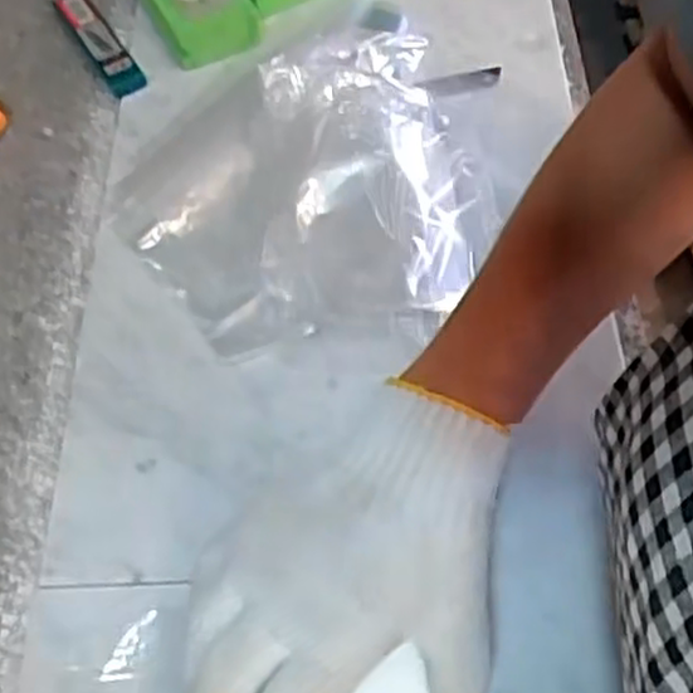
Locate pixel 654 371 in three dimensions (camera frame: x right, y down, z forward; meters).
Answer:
(0.090, 0.007, 0.266)

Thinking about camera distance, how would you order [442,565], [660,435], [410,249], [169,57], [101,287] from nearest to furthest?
1. [660,435]
2. [442,565]
3. [410,249]
4. [101,287]
5. [169,57]

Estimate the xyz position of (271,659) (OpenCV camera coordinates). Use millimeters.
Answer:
(-27, 114, 349)

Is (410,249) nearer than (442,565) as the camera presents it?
No

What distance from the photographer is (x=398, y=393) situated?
382 mm

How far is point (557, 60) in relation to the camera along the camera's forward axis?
63.6 centimetres

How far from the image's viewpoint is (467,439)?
0.367 m

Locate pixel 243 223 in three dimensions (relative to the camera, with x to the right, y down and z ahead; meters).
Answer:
(-0.061, -0.074, 0.546)

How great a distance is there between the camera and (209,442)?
494 millimetres

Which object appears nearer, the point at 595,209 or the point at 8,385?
the point at 595,209

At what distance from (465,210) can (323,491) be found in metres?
0.235

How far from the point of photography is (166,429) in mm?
499

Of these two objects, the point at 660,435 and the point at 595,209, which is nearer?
the point at 660,435

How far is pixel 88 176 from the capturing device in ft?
1.976

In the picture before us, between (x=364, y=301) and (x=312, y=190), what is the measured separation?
2.80 inches

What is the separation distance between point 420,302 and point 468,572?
6.63 inches

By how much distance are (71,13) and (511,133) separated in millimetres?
331

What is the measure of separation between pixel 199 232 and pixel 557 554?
0.272 metres

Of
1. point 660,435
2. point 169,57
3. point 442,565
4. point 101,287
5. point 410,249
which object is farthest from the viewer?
point 169,57

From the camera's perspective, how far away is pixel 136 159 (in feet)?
1.927

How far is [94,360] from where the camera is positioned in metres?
0.522

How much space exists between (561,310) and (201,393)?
211 mm

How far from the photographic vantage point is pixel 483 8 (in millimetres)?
650
